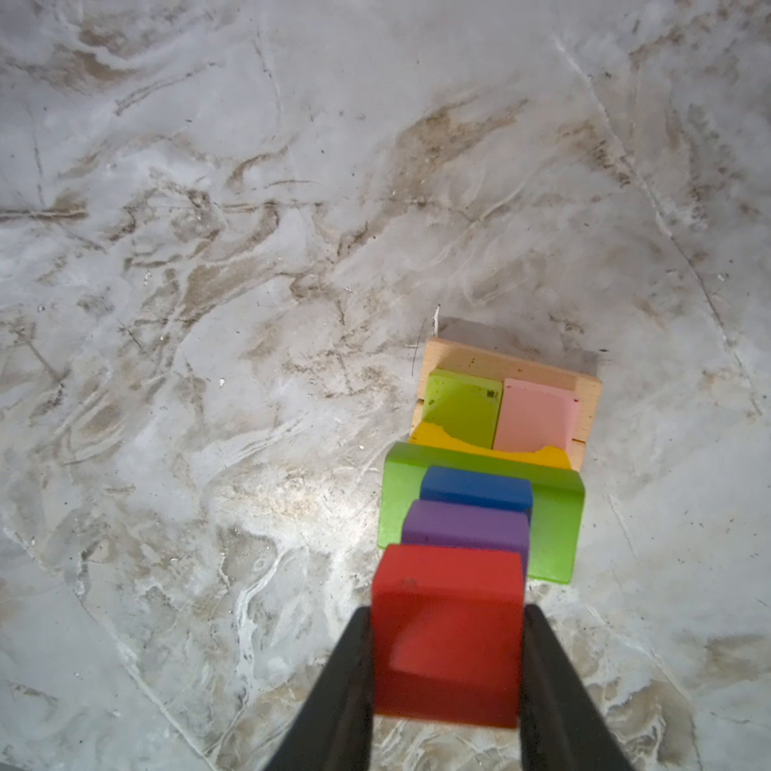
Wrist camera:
Operator: The red cube at pixel (x=446, y=595) width (m)?
Robot: 0.029
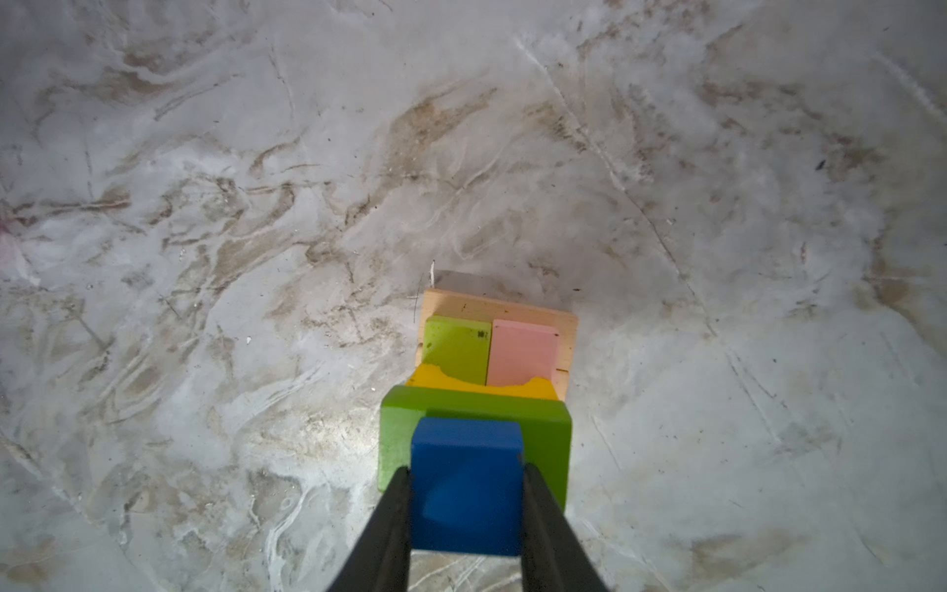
Operator: The blue cube width (m)?
Robot: 0.028
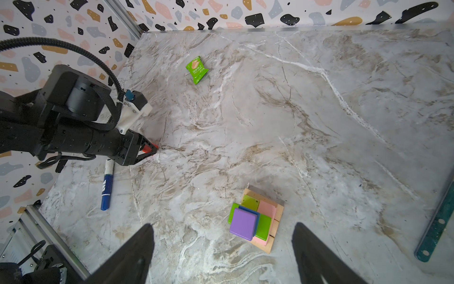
Operator: The purple cube width (m)?
Robot: 0.030
